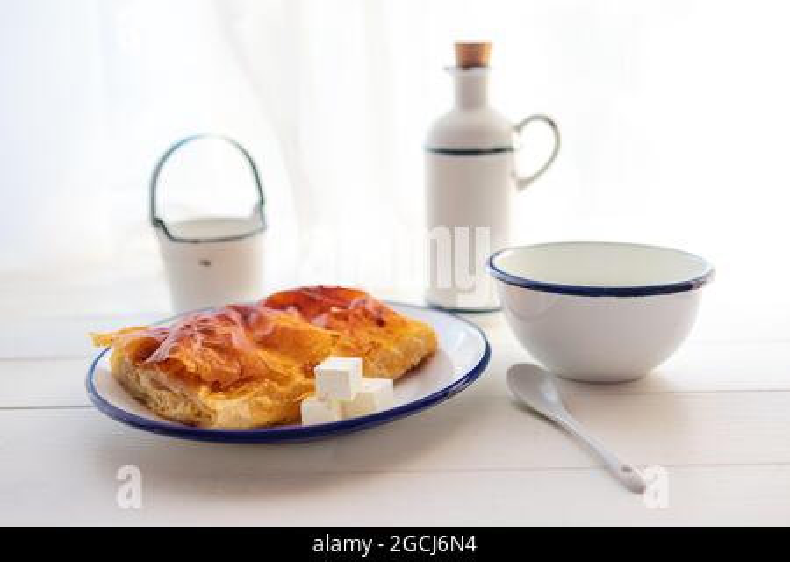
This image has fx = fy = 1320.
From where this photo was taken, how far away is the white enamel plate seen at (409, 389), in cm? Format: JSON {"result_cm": 76.3}
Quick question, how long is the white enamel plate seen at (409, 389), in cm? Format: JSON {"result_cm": 22.2}
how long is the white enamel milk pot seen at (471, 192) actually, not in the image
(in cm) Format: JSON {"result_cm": 17.0}
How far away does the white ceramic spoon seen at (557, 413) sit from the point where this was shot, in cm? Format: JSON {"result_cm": 73.0}
